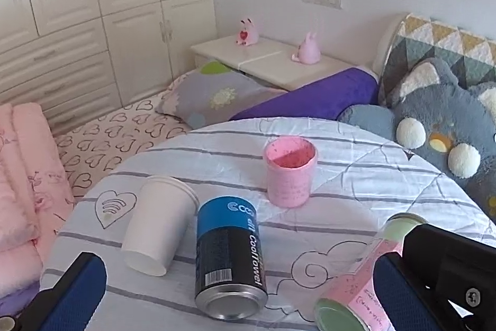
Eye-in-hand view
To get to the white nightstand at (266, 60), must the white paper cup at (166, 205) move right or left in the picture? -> right
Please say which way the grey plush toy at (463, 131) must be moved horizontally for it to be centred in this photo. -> left
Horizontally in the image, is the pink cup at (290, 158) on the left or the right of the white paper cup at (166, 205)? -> right
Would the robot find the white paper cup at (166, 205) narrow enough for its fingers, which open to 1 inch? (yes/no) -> no
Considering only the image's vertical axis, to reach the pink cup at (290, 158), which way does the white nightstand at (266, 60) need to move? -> down
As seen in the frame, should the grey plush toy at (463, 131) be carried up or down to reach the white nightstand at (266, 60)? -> up
